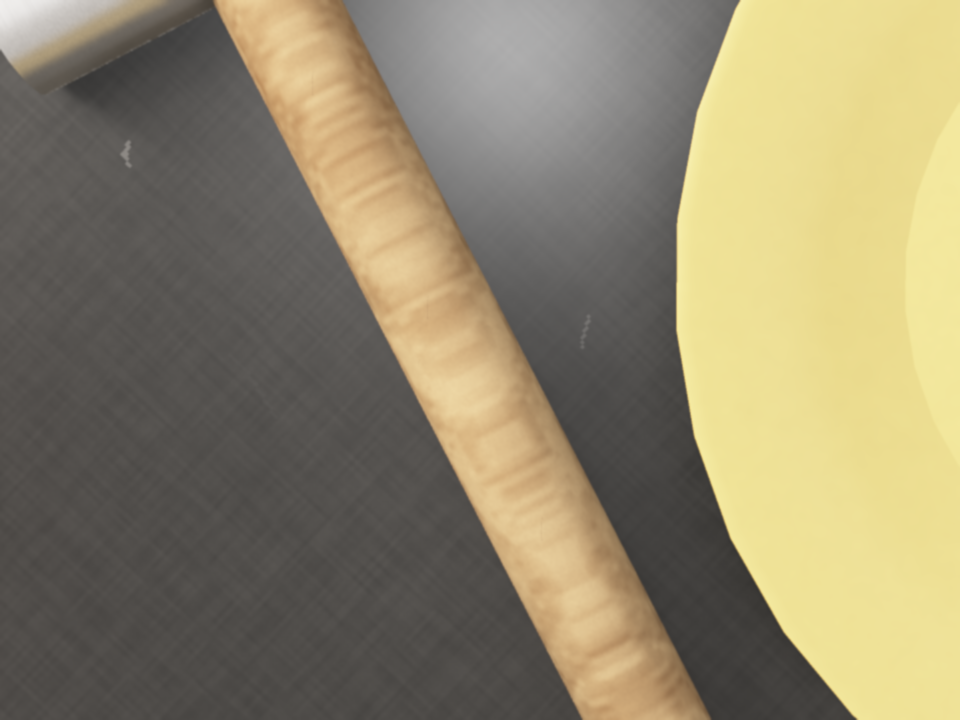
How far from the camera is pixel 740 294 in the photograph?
0.776ft

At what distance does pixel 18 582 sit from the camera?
0.841 feet

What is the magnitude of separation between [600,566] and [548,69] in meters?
0.11

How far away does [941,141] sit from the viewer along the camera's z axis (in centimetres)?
25.0

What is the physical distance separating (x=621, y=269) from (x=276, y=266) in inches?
3.11

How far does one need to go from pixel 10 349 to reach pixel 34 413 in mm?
16

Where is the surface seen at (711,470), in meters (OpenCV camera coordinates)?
(0.048, 0.023, 0.233)

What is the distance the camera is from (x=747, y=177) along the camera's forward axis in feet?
0.77

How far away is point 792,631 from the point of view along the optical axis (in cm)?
23.3

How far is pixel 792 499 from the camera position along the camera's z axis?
23.8 cm

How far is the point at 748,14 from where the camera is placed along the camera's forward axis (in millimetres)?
231

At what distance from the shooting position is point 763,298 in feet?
0.78

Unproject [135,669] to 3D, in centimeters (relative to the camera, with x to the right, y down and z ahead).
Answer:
(-7.9, 7.1, 25.7)

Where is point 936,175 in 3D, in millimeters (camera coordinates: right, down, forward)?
(103, -42, 250)

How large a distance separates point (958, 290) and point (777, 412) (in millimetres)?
53

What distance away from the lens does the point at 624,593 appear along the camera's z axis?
23.3 centimetres

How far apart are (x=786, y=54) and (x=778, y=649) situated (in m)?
0.13

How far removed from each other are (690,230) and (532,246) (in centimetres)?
3.9
